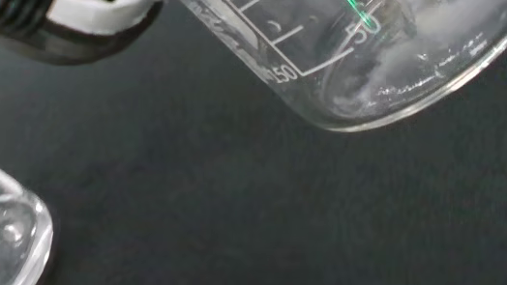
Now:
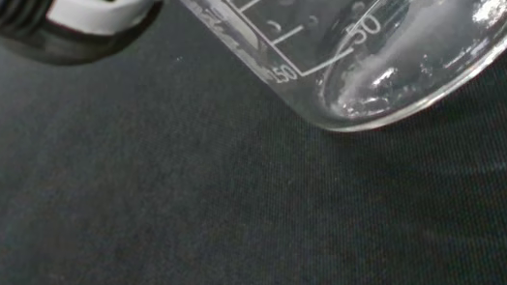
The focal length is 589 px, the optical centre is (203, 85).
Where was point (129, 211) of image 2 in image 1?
[296, 211]
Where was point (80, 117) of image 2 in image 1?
[227, 105]
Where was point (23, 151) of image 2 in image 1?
[169, 125]
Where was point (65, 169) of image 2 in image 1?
[219, 154]
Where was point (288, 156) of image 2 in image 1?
[457, 199]
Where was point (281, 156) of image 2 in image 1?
[449, 197]
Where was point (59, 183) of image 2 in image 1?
[216, 167]
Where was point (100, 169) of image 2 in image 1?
[258, 164]
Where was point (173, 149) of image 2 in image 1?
[335, 163]
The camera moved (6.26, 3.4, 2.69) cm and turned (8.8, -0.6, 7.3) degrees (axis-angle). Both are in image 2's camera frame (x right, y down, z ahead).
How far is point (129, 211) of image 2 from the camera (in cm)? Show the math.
In image 1: (296, 211)
Lens distortion: small
Corrected for the turn = (296, 211) rotated by (-8.8, 0.6, -7.3) degrees = (329, 296)
Disparity in x = 329 - 129 = 200 px
Pixels from centre = 329 - 203 = 126 px
Depth = (focal length * move right - pixels from centre * move ahead) / disparity = (589 * 6.26 - 126 * 2.69) / 200 = (3687.14 - 338.94) / 200 = 3348.2 / 200 = 16.7 cm
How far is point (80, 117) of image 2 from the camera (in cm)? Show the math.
In image 1: (227, 105)
Lens distortion: small
Corrected for the turn = (227, 105) rotated by (-8.8, 0.6, -7.3) degrees = (242, 193)
Disparity in x = 242 - 80 = 162 px
Pixels from centre = 242 - 203 = 39 px
Depth = (focal length * move right - pixels from centre * move ahead) / disparity = (589 * 6.26 - 39 * 2.69) / 162 = (3687.14 - 104.91) / 162 = 3582.23 / 162 = 22.1 cm
